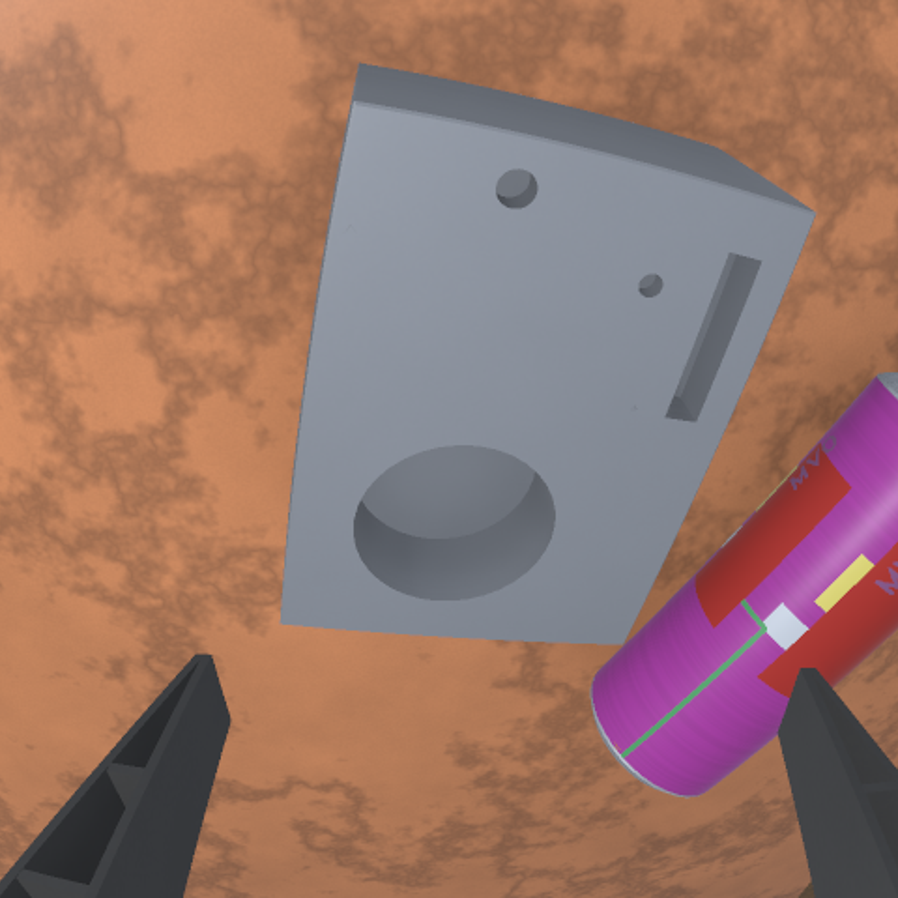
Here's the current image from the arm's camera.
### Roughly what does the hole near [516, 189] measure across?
About 6 millimetres.

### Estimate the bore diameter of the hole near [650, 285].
About 4 millimetres.

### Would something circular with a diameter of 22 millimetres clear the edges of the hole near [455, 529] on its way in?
Yes.

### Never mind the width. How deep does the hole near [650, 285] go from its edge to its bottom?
About 4 millimetres.

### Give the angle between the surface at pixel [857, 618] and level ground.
About 18°.

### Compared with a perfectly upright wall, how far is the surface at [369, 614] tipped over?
About 90°.

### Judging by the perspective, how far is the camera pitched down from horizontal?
About 55°.

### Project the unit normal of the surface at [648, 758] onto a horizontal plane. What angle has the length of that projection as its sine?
About 41°.

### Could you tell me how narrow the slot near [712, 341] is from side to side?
About 7 millimetres.

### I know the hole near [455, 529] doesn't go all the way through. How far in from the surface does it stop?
About 20 millimetres.

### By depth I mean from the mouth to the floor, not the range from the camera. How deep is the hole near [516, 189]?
About 6 millimetres.

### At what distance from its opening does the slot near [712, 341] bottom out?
About 9 millimetres.

